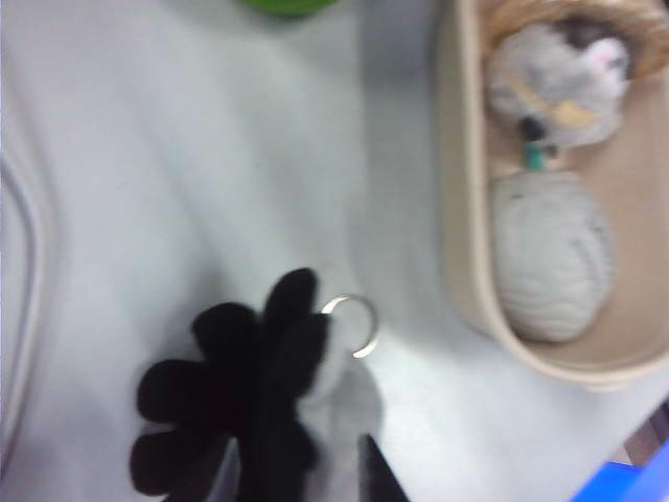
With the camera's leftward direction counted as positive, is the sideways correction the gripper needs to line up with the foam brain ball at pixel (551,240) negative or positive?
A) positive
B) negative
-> B)
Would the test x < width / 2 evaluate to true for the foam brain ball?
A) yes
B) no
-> B)
